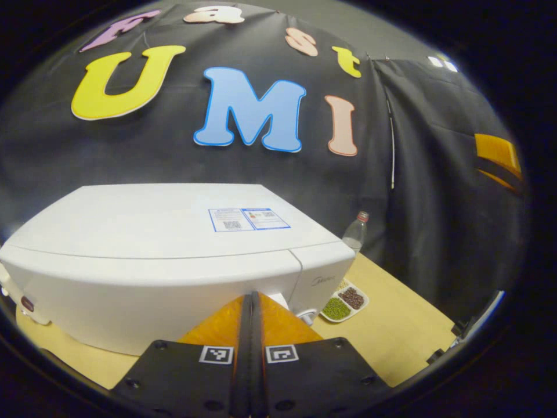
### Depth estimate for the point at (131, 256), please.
Roughly 4.4 inches

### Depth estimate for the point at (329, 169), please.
Roughly 27.0 inches

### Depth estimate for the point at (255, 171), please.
Roughly 21.8 inches

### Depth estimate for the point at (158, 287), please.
Roughly 4.1 inches

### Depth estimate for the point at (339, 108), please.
Roughly 25.4 inches

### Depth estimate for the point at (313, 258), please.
Roughly 6.7 inches

